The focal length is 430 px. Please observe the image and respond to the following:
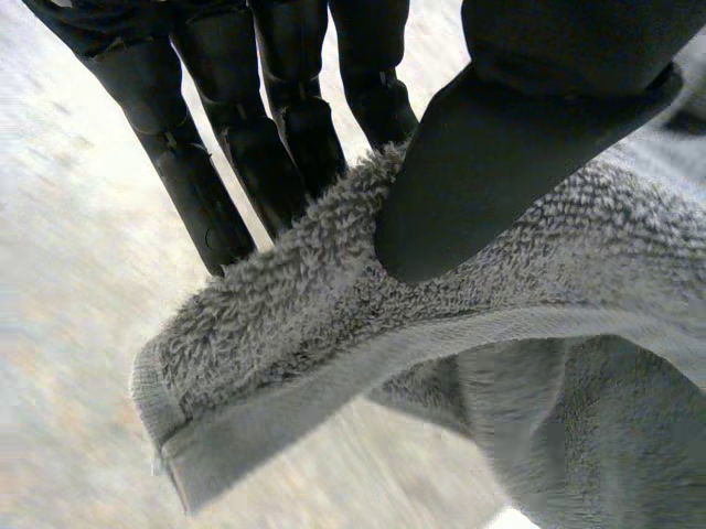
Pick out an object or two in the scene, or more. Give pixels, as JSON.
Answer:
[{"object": "towel", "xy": [332, 332]}]

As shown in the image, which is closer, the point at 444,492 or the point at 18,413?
the point at 18,413

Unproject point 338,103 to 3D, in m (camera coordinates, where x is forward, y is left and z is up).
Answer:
(0.777, 0.029, 0.297)

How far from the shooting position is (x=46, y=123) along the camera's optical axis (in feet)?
2.049

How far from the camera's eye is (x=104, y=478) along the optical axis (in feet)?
1.705

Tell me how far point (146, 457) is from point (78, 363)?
0.148 m

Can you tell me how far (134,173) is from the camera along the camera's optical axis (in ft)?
2.096

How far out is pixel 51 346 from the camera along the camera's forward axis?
0.545m

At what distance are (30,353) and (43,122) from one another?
33.3cm

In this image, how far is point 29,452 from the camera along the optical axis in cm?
50.7

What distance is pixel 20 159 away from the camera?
23.64 inches

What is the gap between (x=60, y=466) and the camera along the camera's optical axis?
51.2 cm

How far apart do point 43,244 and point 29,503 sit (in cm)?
31.7

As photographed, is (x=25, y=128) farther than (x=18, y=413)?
Yes

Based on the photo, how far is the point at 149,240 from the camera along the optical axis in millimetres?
616

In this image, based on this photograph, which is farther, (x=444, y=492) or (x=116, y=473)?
(x=444, y=492)

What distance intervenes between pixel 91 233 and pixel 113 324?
13.5 cm

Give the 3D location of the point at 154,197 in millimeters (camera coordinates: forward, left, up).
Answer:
(636, 293, 104)
